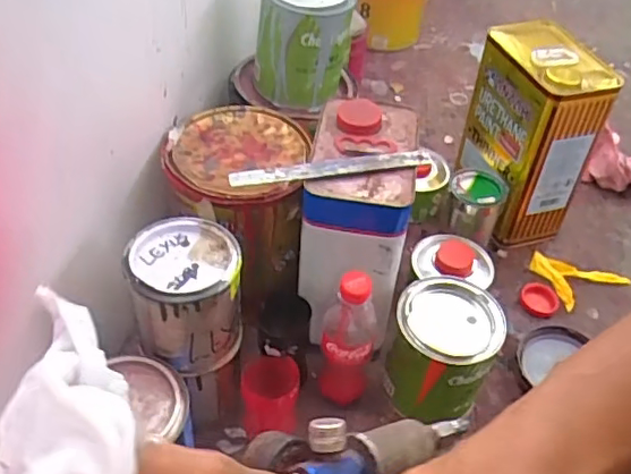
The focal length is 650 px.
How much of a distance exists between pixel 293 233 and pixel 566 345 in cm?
34.8

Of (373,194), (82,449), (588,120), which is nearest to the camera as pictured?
(82,449)

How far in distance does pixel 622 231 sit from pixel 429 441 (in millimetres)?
732

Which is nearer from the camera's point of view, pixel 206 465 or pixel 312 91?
pixel 206 465

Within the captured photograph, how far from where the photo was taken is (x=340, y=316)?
0.672 metres

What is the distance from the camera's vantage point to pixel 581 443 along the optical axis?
0.294m

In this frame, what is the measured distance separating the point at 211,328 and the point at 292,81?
360mm

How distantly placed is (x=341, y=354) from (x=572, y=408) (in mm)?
356

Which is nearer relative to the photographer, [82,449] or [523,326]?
[82,449]

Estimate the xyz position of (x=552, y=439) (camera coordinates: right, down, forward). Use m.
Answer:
(0.108, 0.092, 0.297)

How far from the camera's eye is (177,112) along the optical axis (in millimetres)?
770

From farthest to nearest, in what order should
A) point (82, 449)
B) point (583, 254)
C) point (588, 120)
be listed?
point (583, 254)
point (588, 120)
point (82, 449)

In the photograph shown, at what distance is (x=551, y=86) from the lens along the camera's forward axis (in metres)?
0.766

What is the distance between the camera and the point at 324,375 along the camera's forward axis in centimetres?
74.9

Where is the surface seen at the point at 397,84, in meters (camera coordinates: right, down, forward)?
(0.151, -0.282, 1.211)

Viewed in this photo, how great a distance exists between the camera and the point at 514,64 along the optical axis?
83.4 centimetres

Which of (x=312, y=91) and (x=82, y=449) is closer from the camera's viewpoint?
(x=82, y=449)

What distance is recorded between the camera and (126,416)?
0.858 ft

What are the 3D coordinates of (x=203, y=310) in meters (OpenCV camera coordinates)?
(-0.097, 0.063, 0.570)

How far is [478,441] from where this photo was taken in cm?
31.2

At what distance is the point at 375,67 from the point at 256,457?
97.6 centimetres

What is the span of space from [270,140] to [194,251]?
20.1 cm

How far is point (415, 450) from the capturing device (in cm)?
38.4
